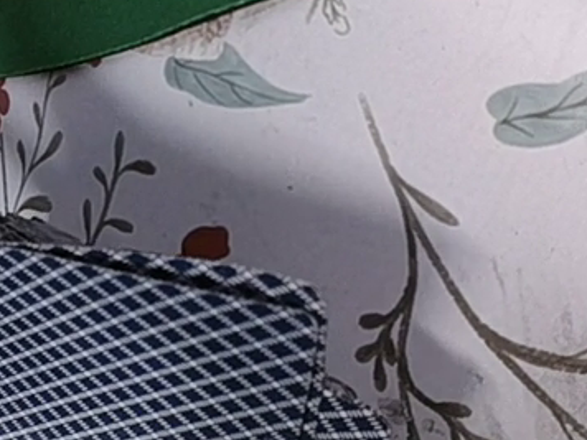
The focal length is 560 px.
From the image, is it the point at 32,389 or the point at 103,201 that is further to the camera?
the point at 103,201

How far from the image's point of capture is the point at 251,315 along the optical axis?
74 mm

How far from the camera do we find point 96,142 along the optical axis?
11.8 cm

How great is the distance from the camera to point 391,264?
0.295 ft

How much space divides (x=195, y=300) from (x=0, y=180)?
0.091 m

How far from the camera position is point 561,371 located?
0.255 feet

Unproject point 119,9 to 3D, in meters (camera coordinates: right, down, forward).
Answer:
(-0.036, -0.046, 0.111)

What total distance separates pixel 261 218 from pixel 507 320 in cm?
4.6

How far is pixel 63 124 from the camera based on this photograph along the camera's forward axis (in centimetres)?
12.3

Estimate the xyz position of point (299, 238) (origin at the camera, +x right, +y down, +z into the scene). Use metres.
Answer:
(0.001, 0.003, 0.097)

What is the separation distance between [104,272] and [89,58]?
0.206 feet

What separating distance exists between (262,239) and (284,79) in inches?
1.13

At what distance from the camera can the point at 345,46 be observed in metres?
0.092

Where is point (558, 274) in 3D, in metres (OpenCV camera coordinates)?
(0.040, 0.008, 0.078)

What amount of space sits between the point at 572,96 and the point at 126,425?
0.086 metres

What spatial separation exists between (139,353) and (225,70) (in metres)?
0.054

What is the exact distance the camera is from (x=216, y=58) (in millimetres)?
103

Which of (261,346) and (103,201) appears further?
(103,201)

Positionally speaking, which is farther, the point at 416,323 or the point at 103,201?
the point at 103,201

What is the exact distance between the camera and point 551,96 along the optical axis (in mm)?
77

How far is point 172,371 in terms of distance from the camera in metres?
0.080
